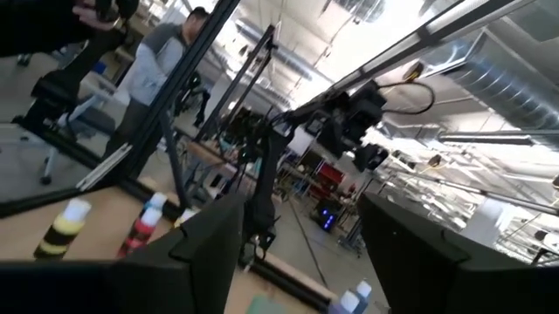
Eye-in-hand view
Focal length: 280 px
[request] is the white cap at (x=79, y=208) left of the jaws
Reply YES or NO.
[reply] YES.
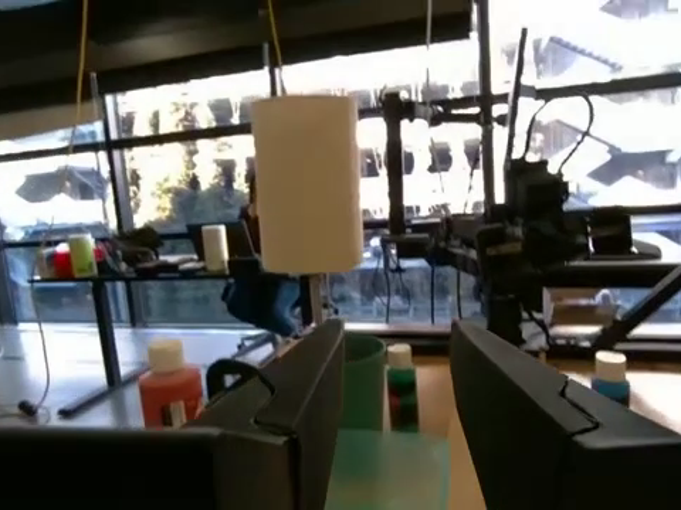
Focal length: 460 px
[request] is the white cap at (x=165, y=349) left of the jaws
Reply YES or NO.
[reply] YES.
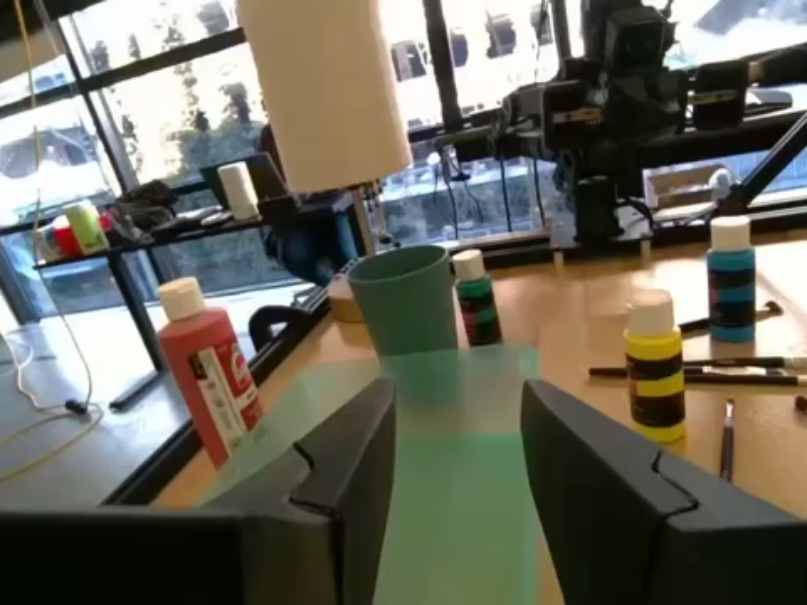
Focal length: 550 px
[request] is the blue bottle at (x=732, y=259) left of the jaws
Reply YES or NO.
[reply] NO.
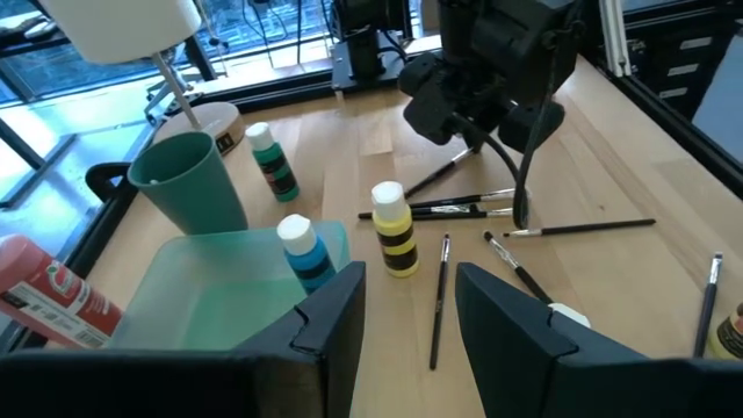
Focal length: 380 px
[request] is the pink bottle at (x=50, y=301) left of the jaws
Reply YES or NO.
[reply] YES.
